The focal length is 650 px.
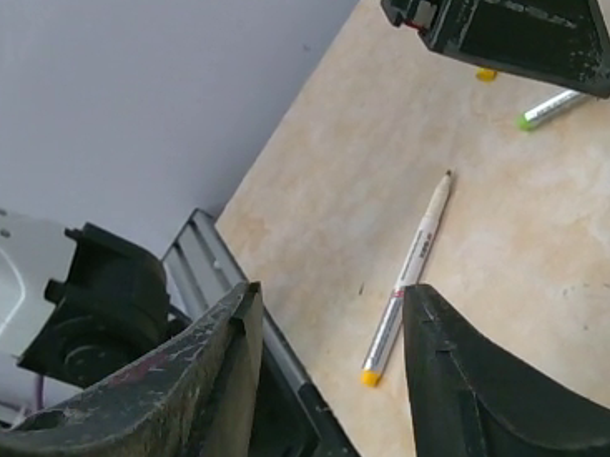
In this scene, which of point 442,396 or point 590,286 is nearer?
point 442,396

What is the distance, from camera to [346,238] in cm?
44.6

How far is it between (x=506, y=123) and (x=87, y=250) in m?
0.252

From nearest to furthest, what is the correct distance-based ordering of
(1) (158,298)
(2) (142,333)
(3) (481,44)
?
(3) (481,44) < (2) (142,333) < (1) (158,298)

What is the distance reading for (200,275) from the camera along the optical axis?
0.630 m

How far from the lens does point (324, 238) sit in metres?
0.471

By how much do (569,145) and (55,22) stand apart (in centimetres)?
50.1

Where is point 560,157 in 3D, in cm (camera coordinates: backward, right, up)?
(-31.8, 12.8, 3.6)

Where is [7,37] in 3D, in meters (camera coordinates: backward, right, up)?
(-0.615, -0.274, 0.177)

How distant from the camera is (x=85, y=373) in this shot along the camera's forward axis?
1.196 ft

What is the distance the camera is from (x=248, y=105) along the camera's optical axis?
706 millimetres

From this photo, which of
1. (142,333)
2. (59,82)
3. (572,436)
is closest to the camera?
(572,436)

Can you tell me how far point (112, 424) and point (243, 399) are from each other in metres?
0.046

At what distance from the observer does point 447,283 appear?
0.342 m

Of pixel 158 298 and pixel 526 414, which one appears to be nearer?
pixel 526 414

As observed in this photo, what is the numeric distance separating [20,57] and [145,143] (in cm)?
13.9

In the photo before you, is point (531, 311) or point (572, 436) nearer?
point (572, 436)

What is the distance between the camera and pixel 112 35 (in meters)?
0.643

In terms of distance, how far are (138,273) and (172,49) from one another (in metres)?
0.342

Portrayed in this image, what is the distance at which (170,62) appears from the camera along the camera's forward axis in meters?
0.668

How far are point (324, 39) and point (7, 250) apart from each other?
456mm

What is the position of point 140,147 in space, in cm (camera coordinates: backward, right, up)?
(-68.7, -17.0, 8.4)

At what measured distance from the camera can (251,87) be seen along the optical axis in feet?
2.300
